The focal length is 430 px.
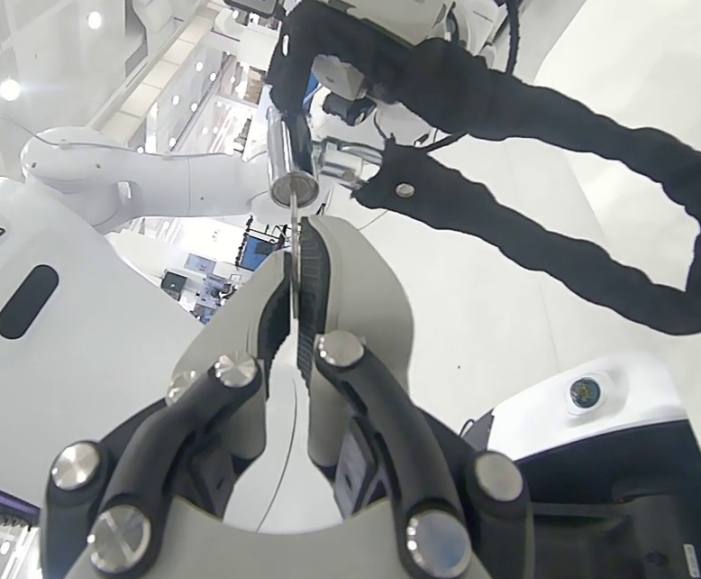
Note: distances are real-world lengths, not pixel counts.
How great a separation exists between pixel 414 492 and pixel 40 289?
363 millimetres

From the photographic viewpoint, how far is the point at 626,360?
692mm

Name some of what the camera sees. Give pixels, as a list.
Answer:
- key [295, 253]
- keyhole [295, 187]

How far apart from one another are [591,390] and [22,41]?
4.574 metres

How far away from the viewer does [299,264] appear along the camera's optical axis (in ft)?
0.381

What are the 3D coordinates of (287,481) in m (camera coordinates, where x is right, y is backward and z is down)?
(-0.053, -0.405, 0.173)

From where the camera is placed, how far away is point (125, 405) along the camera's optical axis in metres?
0.354

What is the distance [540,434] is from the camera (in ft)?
2.535

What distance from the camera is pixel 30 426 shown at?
0.289 meters

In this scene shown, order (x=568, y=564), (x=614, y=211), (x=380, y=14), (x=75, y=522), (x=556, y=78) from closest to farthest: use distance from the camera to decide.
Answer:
(x=75, y=522) < (x=380, y=14) < (x=614, y=211) < (x=556, y=78) < (x=568, y=564)

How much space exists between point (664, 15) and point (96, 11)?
5107 millimetres

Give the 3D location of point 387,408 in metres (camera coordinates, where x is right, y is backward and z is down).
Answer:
(0.007, -0.080, 0.020)

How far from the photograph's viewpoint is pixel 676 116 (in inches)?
16.59

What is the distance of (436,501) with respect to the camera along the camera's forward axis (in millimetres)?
67

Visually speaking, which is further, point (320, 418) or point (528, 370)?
point (528, 370)

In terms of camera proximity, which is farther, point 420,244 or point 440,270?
point 420,244

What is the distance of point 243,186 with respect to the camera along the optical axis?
54.8cm

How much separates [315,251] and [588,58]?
609mm
